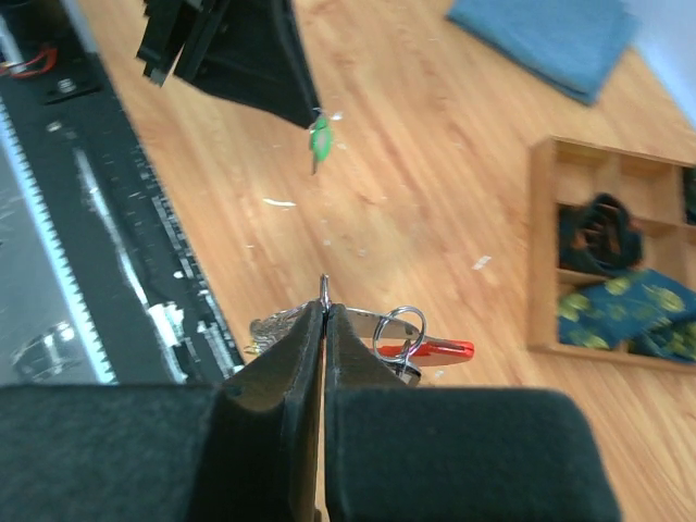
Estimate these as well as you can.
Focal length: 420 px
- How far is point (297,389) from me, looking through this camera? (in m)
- 0.075m.
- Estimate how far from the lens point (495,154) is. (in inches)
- 21.6in.
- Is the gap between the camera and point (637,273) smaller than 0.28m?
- No.
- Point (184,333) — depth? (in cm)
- 43.8cm.
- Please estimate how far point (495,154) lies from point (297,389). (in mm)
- 540mm.
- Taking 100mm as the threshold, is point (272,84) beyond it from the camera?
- Yes.
